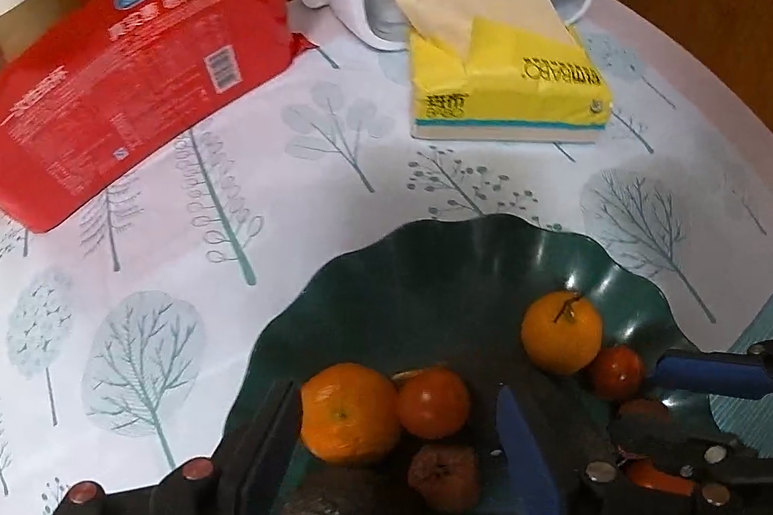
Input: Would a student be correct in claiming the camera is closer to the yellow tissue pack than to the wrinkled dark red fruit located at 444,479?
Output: no
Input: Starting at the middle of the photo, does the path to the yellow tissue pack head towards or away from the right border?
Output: towards
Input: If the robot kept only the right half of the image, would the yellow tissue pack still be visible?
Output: yes
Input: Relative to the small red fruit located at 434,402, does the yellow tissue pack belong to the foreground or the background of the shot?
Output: the background
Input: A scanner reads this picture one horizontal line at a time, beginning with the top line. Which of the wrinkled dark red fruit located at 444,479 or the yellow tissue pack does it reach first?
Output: the yellow tissue pack
